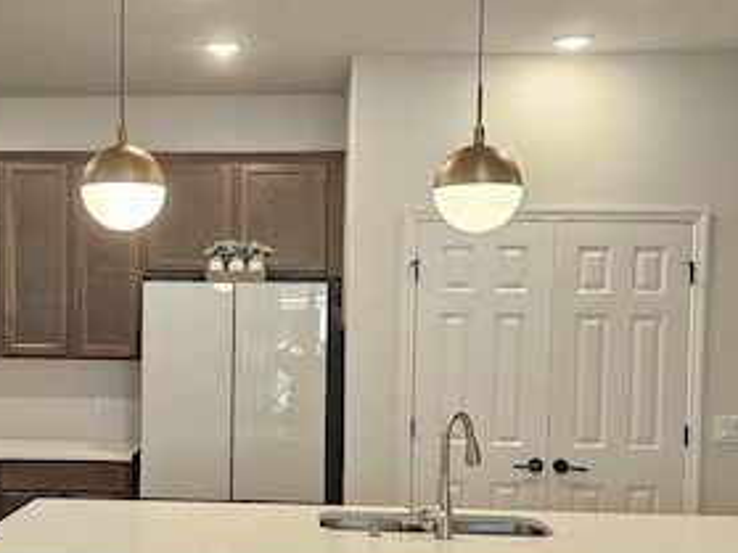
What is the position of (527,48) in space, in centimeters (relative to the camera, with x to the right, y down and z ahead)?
(65, -95, 506)

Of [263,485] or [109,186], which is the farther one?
[263,485]

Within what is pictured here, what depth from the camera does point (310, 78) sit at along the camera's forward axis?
5.63 m

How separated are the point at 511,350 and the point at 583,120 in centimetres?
104

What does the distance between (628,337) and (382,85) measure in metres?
1.54

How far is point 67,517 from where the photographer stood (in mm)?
3311

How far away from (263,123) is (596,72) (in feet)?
5.79

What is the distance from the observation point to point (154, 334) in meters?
5.26

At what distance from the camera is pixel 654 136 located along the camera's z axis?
5.20 metres

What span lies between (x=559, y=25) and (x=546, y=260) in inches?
39.6

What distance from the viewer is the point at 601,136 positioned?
17.0 feet

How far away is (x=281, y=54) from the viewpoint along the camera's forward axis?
5.13 m

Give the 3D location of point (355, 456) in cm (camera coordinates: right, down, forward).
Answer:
(-6, 80, 504)

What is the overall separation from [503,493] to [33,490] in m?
2.21

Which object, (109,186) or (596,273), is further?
(596,273)

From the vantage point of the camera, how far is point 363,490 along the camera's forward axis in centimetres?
503

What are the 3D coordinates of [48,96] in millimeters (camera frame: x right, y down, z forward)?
(-1708, -963, 5993)

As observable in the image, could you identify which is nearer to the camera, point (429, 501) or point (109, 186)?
point (109, 186)

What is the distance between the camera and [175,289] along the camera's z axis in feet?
17.4

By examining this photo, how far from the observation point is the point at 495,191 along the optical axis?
3.23 meters

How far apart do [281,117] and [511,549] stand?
3451 millimetres
